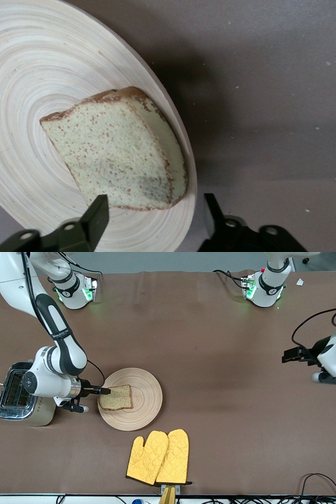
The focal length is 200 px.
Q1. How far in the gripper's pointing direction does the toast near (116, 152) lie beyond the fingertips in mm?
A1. 11 mm

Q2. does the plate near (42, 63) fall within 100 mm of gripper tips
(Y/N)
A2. N

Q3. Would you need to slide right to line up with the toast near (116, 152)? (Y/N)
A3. N

